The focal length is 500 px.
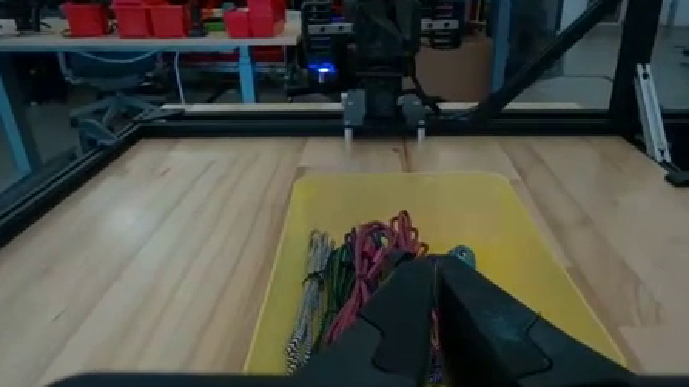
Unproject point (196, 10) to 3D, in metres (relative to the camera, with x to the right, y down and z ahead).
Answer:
(-0.664, -0.833, 2.339)

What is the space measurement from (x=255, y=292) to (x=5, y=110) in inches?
109.33

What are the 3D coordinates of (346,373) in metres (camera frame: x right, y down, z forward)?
(0.000, 0.021, 0.058)

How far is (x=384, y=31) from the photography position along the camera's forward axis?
55.1 centimetres

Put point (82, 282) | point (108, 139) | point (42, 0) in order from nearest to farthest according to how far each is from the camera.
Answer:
point (82, 282), point (108, 139), point (42, 0)

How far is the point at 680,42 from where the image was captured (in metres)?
4.382

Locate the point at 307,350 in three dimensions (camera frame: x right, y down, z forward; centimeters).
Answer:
(-2.4, 10.5, 33.6)

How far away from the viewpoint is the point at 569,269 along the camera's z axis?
422mm

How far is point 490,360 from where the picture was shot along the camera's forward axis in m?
0.068

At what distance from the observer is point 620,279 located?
15.85 inches

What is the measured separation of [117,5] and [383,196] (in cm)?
214.3

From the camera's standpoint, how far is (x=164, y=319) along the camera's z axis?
39.1 centimetres

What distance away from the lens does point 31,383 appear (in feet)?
1.118

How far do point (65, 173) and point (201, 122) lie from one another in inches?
8.84

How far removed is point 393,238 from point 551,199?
9.16 inches

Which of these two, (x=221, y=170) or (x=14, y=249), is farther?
(x=221, y=170)

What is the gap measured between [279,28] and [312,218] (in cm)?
202.4

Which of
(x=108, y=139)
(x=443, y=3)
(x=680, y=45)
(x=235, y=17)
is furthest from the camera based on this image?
(x=680, y=45)

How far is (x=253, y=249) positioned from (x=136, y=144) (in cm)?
37.2

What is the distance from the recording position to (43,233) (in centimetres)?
51.8

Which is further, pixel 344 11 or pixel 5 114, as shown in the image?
pixel 5 114

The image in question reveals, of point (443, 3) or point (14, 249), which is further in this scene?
point (443, 3)

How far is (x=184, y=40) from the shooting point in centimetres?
216.8
